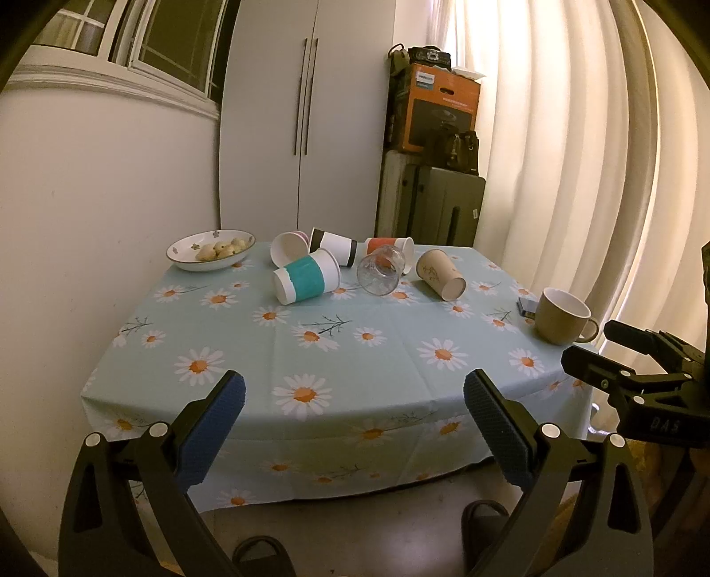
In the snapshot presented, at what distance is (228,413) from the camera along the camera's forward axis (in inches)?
3.46

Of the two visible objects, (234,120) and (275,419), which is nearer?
(275,419)

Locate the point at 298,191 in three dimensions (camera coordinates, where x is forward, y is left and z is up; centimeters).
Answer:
(156.4, 35.2, 64.4)

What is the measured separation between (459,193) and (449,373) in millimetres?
1158

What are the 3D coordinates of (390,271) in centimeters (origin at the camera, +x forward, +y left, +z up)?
(49.2, -6.2, 4.7)

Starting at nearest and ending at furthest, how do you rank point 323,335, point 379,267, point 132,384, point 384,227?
point 132,384 < point 323,335 < point 379,267 < point 384,227

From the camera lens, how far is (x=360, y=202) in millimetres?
1672

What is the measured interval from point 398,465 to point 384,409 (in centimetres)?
14.6

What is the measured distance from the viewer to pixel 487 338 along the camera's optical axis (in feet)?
1.238

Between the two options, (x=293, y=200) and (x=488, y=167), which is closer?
(x=488, y=167)

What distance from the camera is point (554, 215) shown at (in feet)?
2.797

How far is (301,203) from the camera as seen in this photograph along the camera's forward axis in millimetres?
1600

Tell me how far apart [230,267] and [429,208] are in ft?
3.337

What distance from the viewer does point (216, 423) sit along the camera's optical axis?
79 millimetres

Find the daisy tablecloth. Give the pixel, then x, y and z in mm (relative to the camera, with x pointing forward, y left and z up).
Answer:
(391, 351), at (341, -44, -68)

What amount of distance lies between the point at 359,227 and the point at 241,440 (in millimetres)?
1636

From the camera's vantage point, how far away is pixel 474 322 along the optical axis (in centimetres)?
41.5

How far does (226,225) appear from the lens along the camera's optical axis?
1566 millimetres
